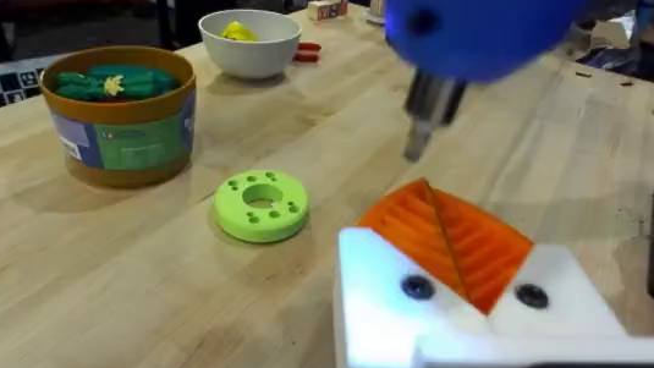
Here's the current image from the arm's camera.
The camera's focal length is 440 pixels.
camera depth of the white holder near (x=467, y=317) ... 0.11 meters.
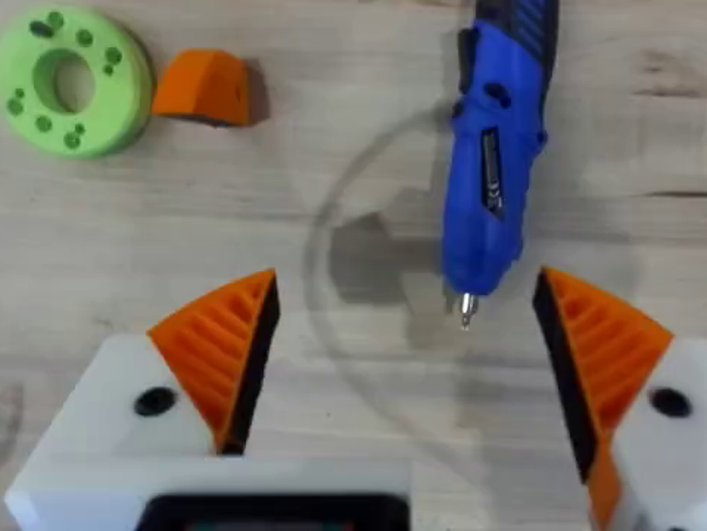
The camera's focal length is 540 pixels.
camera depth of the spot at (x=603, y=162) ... 0.32 meters.
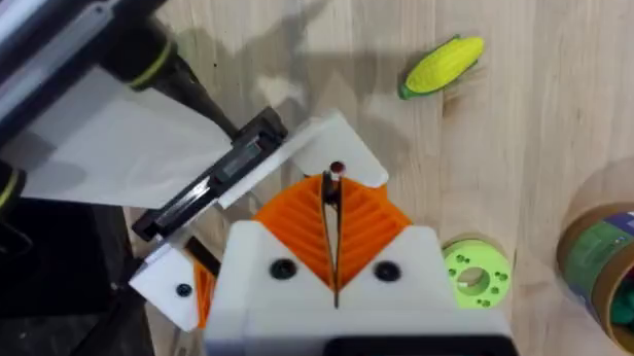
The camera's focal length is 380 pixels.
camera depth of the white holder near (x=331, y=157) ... 0.22 meters.
